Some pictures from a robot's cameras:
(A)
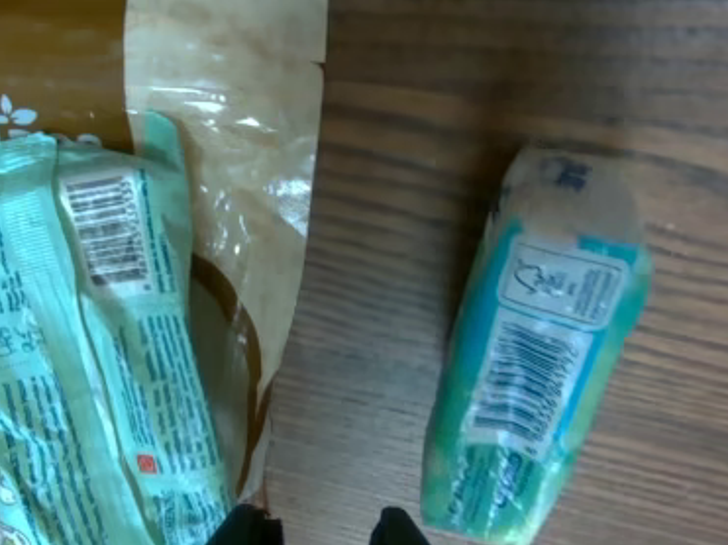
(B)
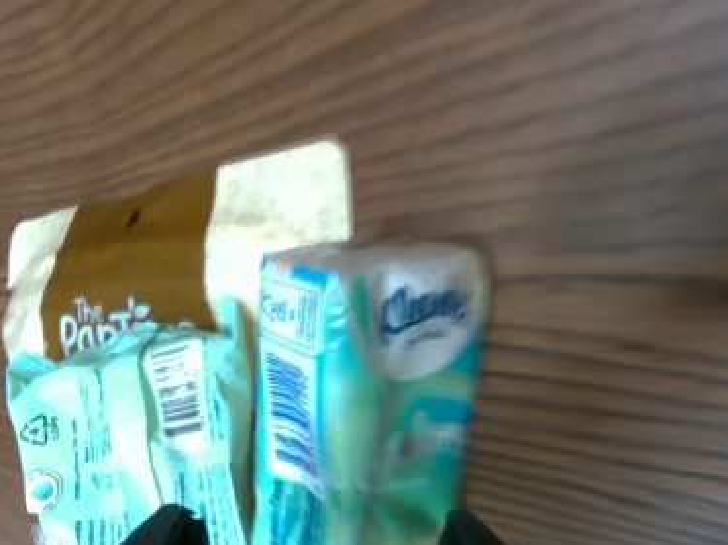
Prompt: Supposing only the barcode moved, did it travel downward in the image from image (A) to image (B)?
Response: yes

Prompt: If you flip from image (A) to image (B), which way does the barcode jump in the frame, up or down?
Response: down

